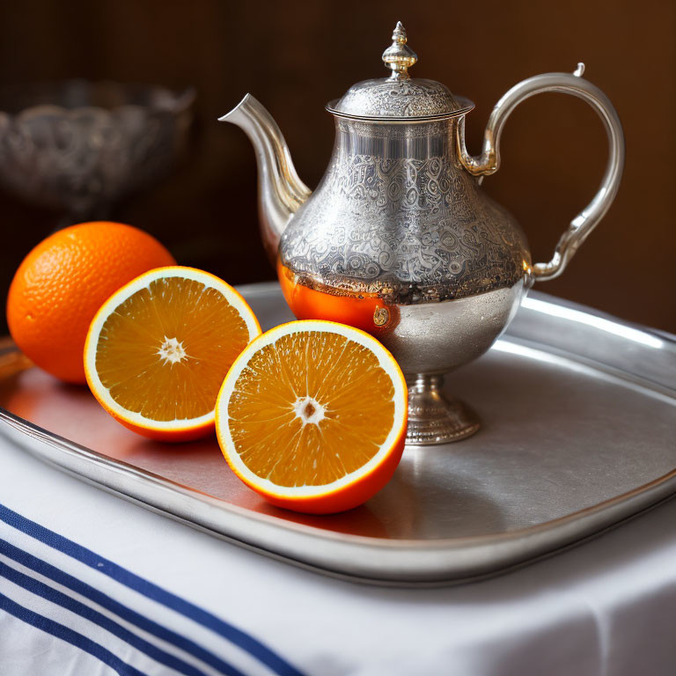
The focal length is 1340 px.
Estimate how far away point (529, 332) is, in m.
0.70
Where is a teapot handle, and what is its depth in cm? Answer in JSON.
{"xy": [611, 167], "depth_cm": 59.8}
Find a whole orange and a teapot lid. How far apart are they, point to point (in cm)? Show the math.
Whole orange: at (74, 290), depth: about 61.4 cm
Teapot lid: at (399, 91), depth: about 56.6 cm
Gap across the image: about 16.8 cm
Depth gap = 61.4 - 56.6 = 4.8 cm
Distance = sqrt(gap across the image^2 + depth gap^2) = sqrt(16.8^2 + 4.8^2) = 17.5 cm
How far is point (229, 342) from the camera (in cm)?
58.8
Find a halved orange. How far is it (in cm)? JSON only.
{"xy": [312, 415], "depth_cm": 52.2}
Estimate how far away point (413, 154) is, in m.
0.57
